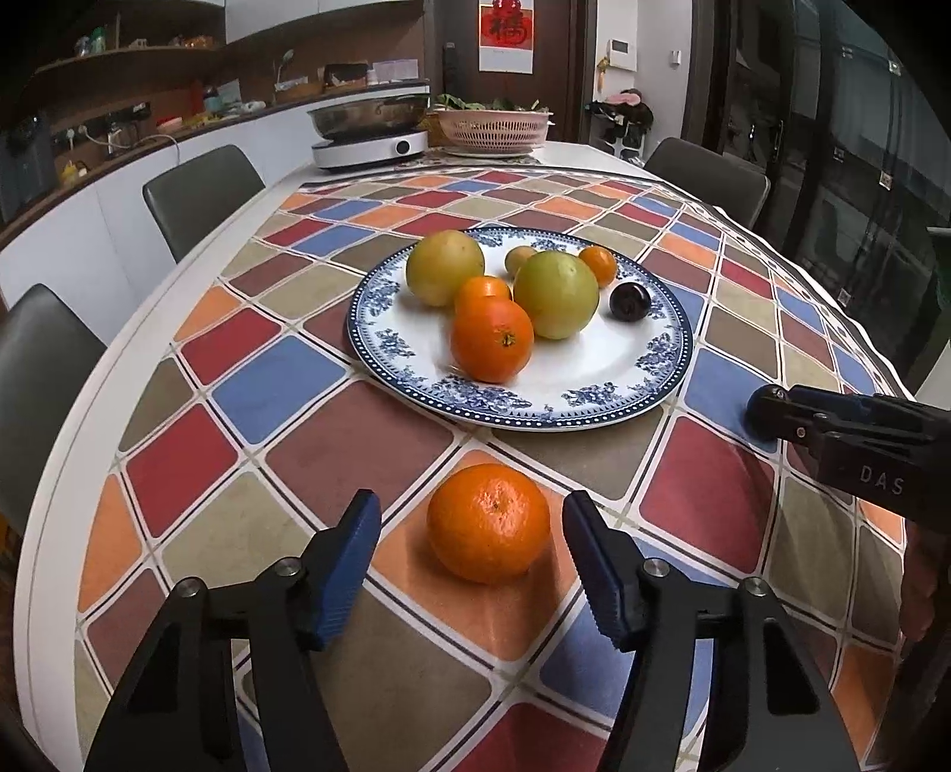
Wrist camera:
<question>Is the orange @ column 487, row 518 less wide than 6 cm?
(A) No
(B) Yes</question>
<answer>(B)</answer>
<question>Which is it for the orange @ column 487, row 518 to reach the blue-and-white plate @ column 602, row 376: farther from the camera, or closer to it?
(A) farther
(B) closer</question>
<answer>(A)</answer>
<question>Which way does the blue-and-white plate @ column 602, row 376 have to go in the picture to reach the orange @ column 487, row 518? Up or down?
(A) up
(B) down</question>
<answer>(B)</answer>
